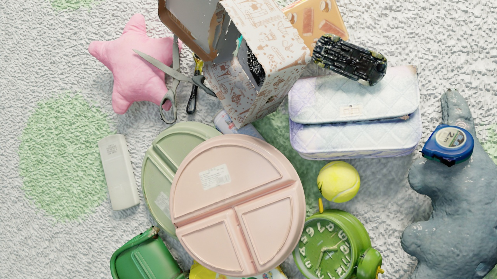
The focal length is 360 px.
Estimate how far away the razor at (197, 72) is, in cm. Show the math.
Opposite edges: (198, 56), (191, 114)
Actual span across the view ≈ 10.8 cm
Apparent span = sqrt((198 - 191)^2 + (114 - 56)^2) = 58 px
Depth = focal length * actual span / apparent span = 360 * 10.8 / 58 = 67.0 cm
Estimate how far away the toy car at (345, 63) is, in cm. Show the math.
Opposite edges: (314, 45), (385, 74)
Actual span across the view ≈ 10.8 cm
Apparent span = sqrt((385 - 314)^2 + (74 - 45)^2) = 77 px
Depth = focal length * actual span / apparent span = 360 * 10.8 / 77 = 50.5 cm
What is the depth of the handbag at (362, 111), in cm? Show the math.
Opposite edges: (288, 111), (420, 111)
Actual span across the view ≈ 20.1 cm
Apparent span = 420 - 288 = 132 px
Depth = focal length * actual span / apparent span = 360 * 20.1 / 132 = 54.8 cm
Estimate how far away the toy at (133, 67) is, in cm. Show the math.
Opposite edges: (125, 25), (159, 104)
Actual span across the view ≈ 16.3 cm
Apparent span = sqrt((159 - 125)^2 + (104 - 25)^2) = 86 px
Depth = focal length * actual span / apparent span = 360 * 16.3 / 86 = 68.2 cm
